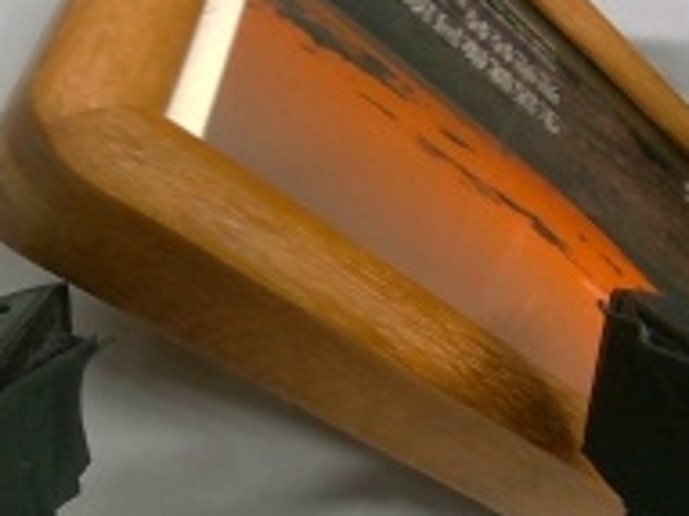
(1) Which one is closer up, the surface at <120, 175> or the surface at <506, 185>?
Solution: the surface at <120, 175>
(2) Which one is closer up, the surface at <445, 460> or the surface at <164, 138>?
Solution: the surface at <164, 138>
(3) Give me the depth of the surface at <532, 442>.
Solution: 9.4 cm
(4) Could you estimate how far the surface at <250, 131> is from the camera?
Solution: 9.9 cm
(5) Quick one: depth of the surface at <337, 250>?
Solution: 9.4 cm
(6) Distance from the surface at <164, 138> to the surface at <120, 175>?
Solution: 0.7 cm
